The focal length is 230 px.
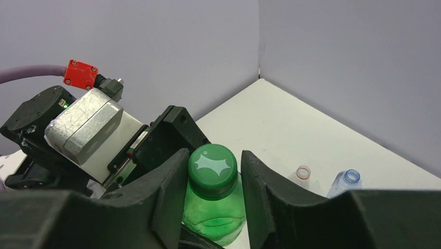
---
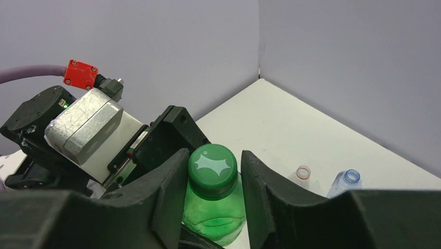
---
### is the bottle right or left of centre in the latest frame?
right

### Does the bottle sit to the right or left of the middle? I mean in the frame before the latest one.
right

